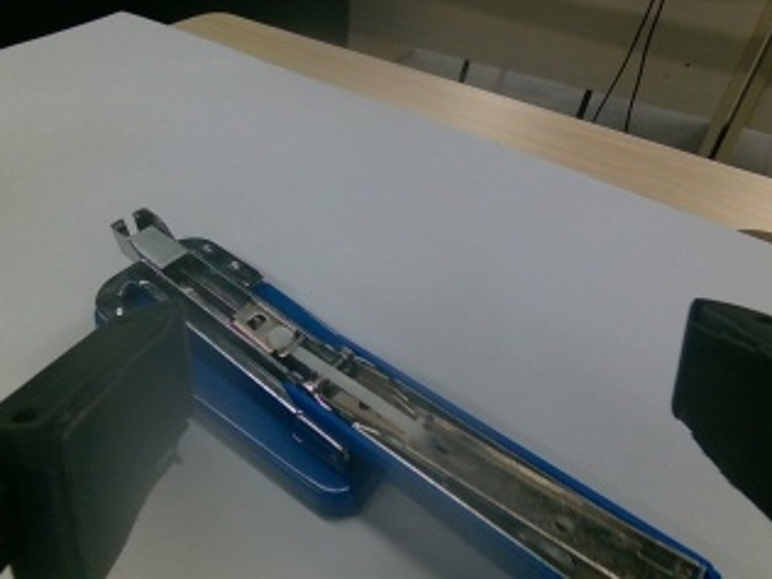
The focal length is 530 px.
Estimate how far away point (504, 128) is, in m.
0.372
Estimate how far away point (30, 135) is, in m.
0.326
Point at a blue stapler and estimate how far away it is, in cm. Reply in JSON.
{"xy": [338, 426], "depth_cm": 15.0}
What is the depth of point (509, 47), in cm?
132.9
